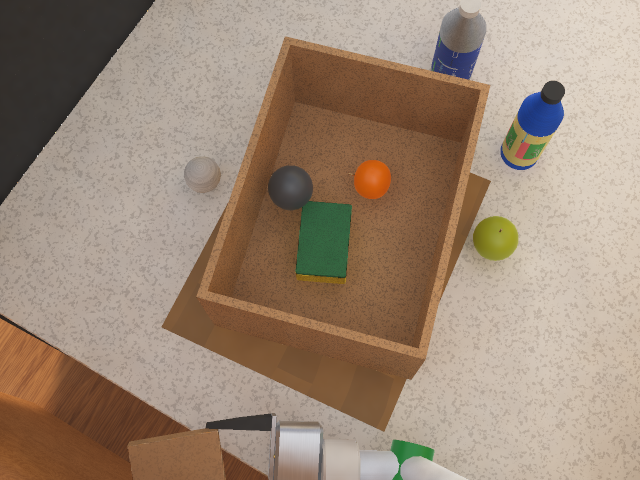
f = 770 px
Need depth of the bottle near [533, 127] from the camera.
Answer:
approx. 109 centimetres
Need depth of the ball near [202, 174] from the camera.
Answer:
approx. 117 centimetres
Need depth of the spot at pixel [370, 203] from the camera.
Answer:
approx. 120 centimetres
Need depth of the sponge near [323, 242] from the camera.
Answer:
approx. 114 centimetres
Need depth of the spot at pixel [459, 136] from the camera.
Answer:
approx. 122 centimetres
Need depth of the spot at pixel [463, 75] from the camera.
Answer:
approx. 123 centimetres
